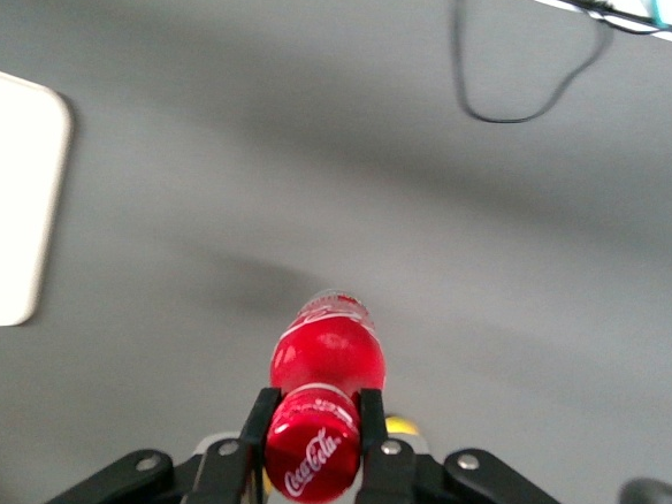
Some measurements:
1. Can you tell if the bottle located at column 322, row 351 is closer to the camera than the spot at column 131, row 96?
yes
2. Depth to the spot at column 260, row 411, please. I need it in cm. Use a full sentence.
Measured from the camera, the spot at column 260, row 411 is 13.3 cm away.
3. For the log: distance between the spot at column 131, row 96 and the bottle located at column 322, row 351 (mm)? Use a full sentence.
The direct distance between the spot at column 131, row 96 and the bottle located at column 322, row 351 works out to 402 mm.
